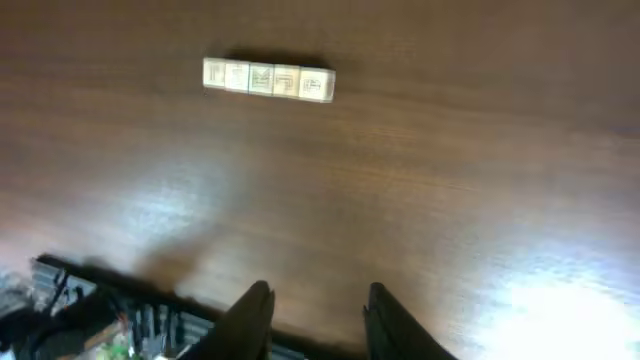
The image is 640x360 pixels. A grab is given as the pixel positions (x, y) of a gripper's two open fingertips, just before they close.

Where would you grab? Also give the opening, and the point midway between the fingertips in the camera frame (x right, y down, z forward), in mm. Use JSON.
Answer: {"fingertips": [[271, 103], [274, 56]], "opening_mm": 53, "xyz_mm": [-51, -113, 372]}

